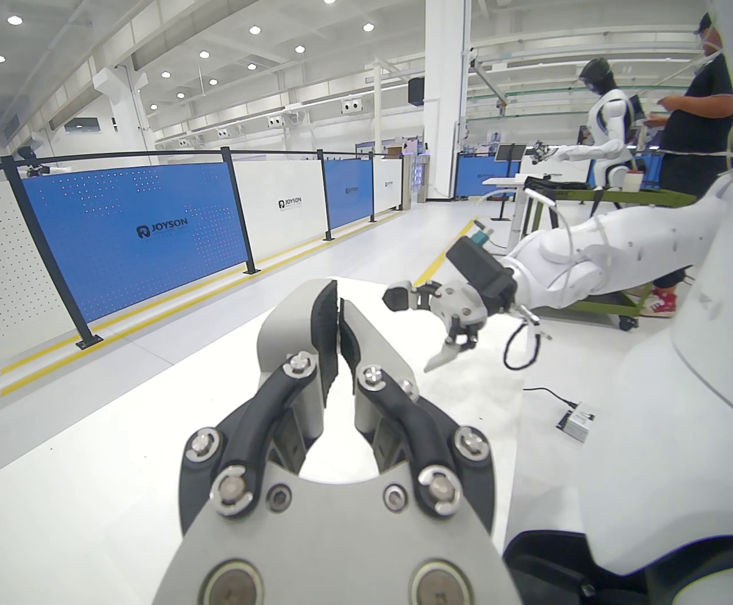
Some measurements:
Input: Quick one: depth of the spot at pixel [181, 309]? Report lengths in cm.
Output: 206.1 centimetres
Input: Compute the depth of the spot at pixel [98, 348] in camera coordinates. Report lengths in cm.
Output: 164.2 centimetres
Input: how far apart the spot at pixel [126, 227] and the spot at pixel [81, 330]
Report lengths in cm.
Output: 74.2 centimetres
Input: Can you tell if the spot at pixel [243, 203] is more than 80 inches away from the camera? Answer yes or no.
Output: yes
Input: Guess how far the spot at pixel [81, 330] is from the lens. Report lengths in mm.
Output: 1682 millimetres
